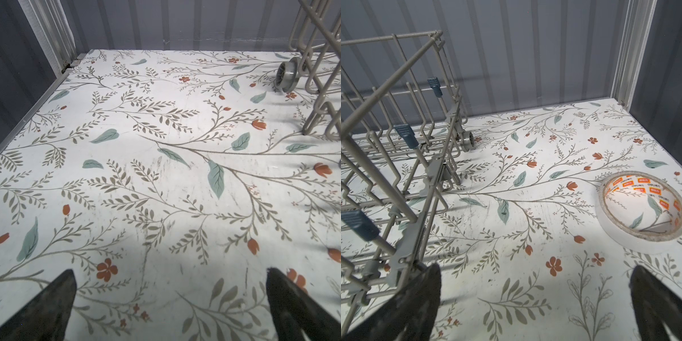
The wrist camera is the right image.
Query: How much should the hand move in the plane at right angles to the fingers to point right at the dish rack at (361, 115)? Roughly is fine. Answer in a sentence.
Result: You'd go 9 centimeters left and 6 centimeters up.
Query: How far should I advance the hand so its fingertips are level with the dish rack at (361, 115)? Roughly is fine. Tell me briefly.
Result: Close to 4 centimeters.
